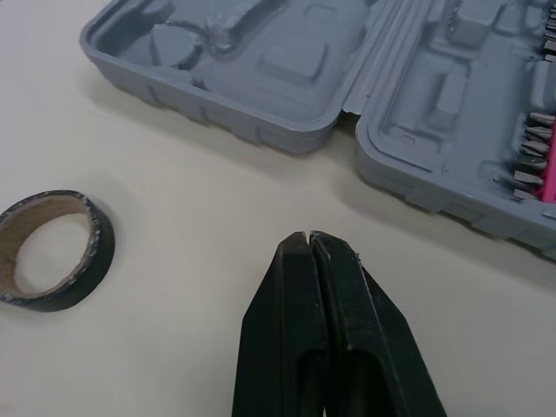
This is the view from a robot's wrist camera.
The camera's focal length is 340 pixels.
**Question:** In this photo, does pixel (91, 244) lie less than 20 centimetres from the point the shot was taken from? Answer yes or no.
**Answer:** yes

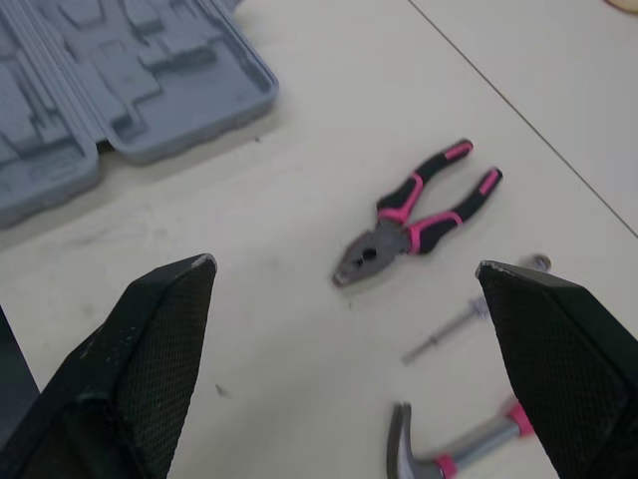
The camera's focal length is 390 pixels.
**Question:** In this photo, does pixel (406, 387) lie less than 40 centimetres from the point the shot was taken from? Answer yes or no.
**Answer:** yes

